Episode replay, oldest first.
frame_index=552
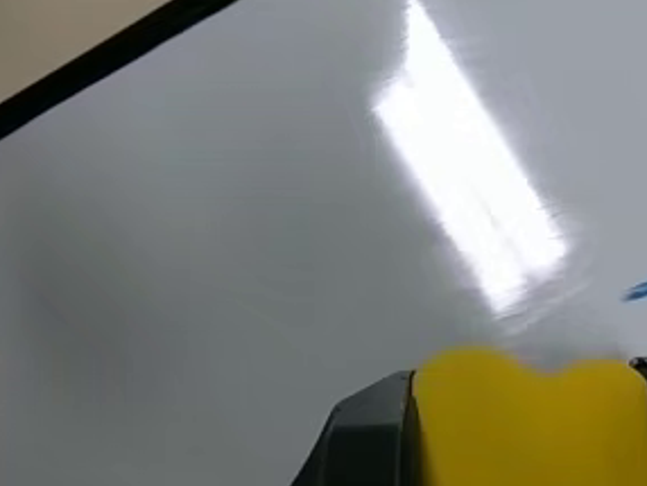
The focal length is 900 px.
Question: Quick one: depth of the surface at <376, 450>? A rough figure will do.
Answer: Close to 8 centimetres.

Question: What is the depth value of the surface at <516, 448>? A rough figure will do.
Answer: I'd estimate 9 centimetres.

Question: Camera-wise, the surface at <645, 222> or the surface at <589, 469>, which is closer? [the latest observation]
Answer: The surface at <589, 469> is closer to the camera.

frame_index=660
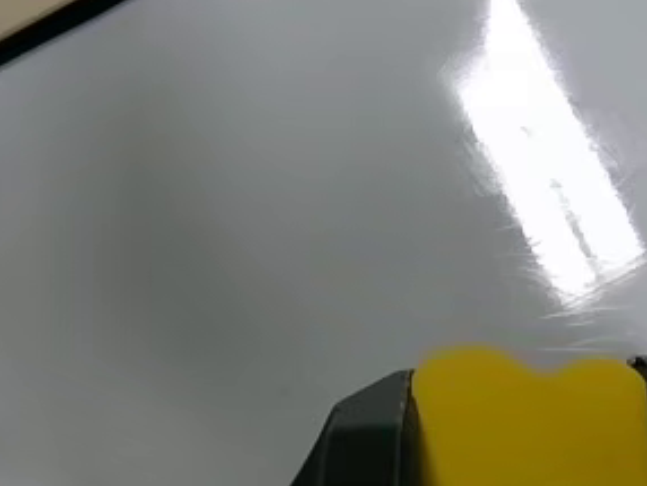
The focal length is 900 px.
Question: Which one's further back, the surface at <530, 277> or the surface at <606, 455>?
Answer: Looks like the surface at <530, 277>.

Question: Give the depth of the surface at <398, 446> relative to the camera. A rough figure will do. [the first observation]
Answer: About 8 centimetres.

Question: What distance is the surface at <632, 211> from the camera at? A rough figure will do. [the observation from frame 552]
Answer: The camera is 12 centimetres from the surface at <632, 211>.

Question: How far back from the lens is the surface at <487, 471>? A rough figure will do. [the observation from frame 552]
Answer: Looks like 8 centimetres.

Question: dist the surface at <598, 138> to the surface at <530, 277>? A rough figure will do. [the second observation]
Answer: approx 2 centimetres

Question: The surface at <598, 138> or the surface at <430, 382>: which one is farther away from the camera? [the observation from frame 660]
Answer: The surface at <598, 138> is further.

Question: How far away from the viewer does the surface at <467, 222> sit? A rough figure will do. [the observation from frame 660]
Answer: About 12 centimetres from the camera.

